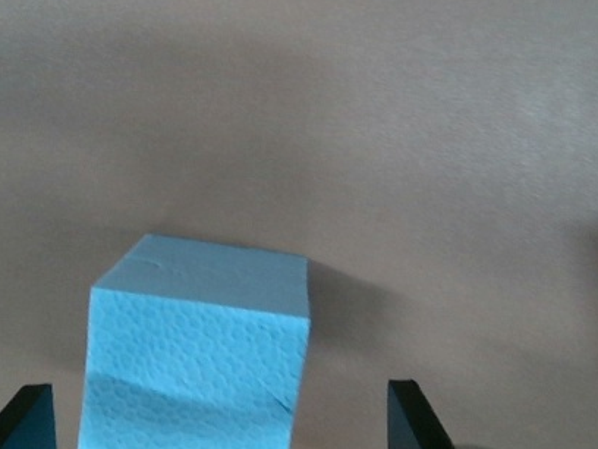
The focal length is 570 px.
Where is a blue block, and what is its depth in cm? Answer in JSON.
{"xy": [198, 323], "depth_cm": 15.1}
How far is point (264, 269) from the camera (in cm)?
18.8
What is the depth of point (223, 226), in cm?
20.7
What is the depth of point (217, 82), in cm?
19.9
